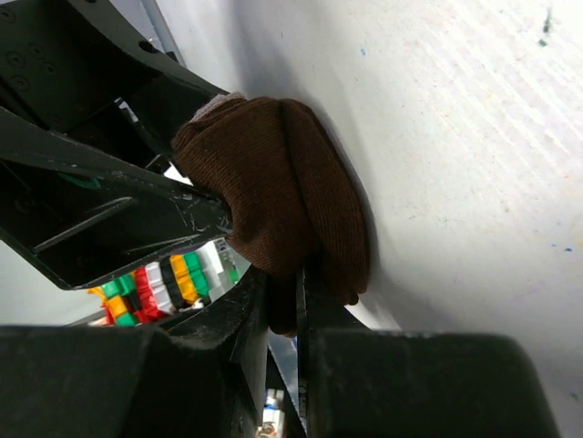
<question>Which of these is closer to the viewer: the spot at (x=206, y=355) or the spot at (x=120, y=302)?</question>
<answer>The spot at (x=206, y=355).</answer>
<question>Which of these is closer to the viewer: the spot at (x=178, y=203) or the spot at (x=487, y=234)?</question>
<answer>The spot at (x=487, y=234).</answer>
<question>Which of these is closer to the viewer: the spot at (x=284, y=156) or the spot at (x=354, y=338)?</question>
<answer>The spot at (x=354, y=338).</answer>
<question>Please report the distance between the lens and the spot at (x=298, y=224).</question>
<answer>Approximately 12.4 centimetres.</answer>
<question>How far off is the spot at (x=298, y=224) from the spot at (x=178, y=203)?</question>
<answer>Approximately 4.1 centimetres.</answer>
<question>How far is it from the spot at (x=487, y=234) over to the spot at (x=206, y=355)?</question>
<answer>Approximately 5.8 centimetres.</answer>
<question>The spot at (x=120, y=302) from the spot at (x=284, y=156), distance?</question>
<answer>Approximately 151.2 centimetres.</answer>
